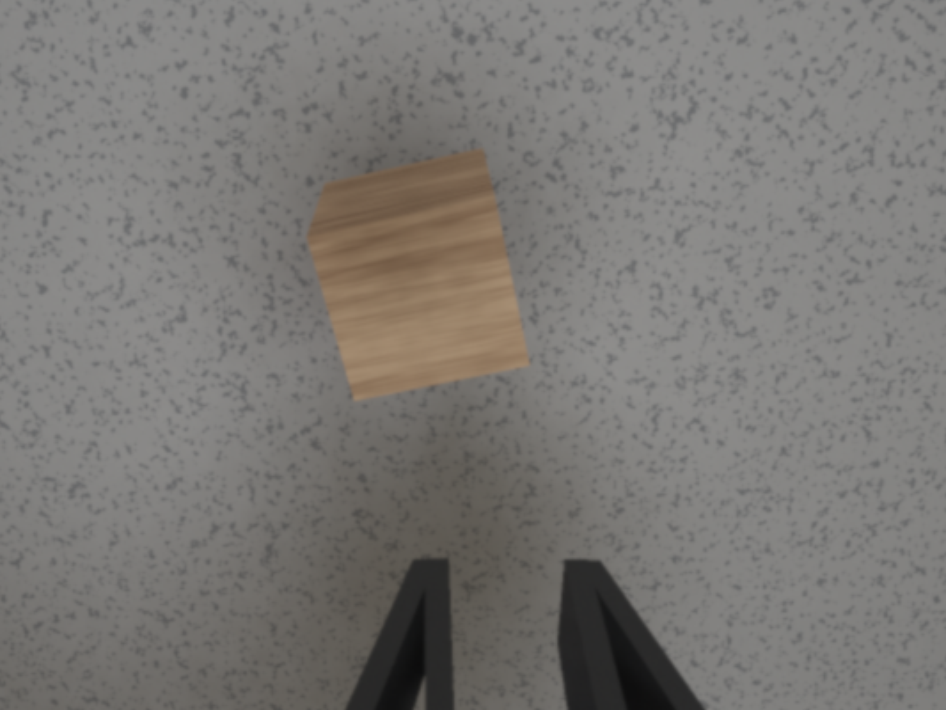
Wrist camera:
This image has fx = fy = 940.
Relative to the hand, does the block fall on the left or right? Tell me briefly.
Left for the block.

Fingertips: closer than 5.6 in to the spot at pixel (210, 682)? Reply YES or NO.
NO

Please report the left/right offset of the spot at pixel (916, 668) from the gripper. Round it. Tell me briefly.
It comes to 6 in right.

